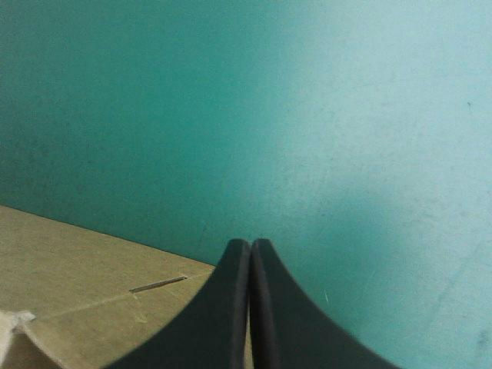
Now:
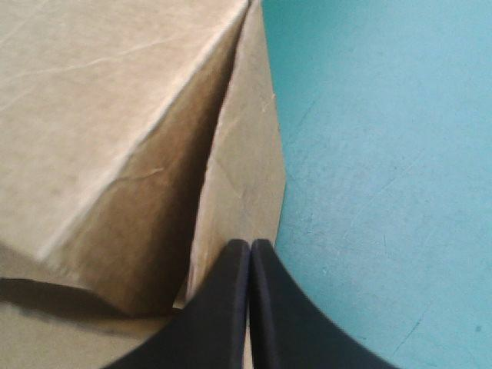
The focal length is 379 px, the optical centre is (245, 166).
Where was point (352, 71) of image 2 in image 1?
[260, 115]
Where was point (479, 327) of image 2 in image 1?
out of view
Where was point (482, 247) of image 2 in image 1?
[426, 288]
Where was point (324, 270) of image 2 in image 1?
hidden
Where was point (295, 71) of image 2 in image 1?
[203, 129]
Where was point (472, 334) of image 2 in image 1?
out of view
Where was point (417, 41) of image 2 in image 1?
[322, 63]
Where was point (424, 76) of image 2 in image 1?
[336, 104]
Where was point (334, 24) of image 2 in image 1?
[231, 63]
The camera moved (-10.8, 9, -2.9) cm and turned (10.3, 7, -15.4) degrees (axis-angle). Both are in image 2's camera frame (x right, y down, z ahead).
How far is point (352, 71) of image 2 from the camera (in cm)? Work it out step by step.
In image 1: (260, 115)
Lens distortion: small
Corrected for the turn = (260, 115) rotated by (-10.3, -7, 15.4) degrees = (218, 182)
Shift in x = 218 - 352 = -134 px
Pixels from centre = 218 - 245 = -27 px
Depth = (focal length × move right - pixels from centre × move ahead) / shift = (379 × (-10.8) - (-27) × (-2.9)) / (-134) = (-4093.2 - 78.3) / (-134) = -4171.5 / (-134) = 31.1 cm
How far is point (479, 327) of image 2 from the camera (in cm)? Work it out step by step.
In image 1: out of view, so can't triangulate
Depth by eye ≈ 25.2 cm
